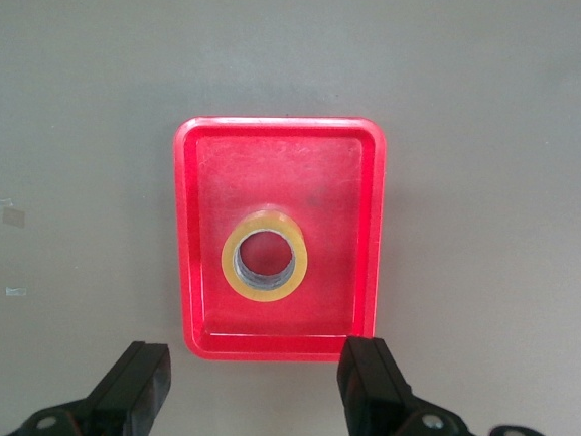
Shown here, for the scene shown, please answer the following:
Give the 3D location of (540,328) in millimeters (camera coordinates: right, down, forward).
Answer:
(363, 161, 567)

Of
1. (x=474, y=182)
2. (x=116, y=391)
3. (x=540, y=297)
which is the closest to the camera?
(x=116, y=391)

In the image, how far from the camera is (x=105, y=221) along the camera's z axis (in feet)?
1.75

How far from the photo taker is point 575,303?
55.9 cm

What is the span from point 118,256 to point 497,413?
617mm

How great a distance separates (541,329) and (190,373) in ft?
1.71

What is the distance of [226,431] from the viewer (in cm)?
60.3

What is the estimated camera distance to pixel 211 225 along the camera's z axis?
21.00 inches

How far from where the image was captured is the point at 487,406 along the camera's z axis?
594 mm

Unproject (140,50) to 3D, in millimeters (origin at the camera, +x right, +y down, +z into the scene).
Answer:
(-190, -211, 488)

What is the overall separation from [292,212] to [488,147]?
0.27 metres

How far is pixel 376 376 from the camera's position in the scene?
16.1 centimetres

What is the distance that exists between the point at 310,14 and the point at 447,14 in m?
0.17

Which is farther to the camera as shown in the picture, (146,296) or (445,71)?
(146,296)

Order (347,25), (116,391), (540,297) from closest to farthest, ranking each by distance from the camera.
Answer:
1. (116,391)
2. (347,25)
3. (540,297)

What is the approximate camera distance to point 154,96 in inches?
19.68

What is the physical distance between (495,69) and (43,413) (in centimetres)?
56.1

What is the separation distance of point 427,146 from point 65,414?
0.49 m

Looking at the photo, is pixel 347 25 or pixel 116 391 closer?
pixel 116 391

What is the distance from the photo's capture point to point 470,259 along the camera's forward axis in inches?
21.46

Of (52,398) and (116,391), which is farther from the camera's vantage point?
(52,398)

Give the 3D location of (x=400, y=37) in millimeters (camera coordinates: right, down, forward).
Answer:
(136, -223, 486)

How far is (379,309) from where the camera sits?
1.839 ft
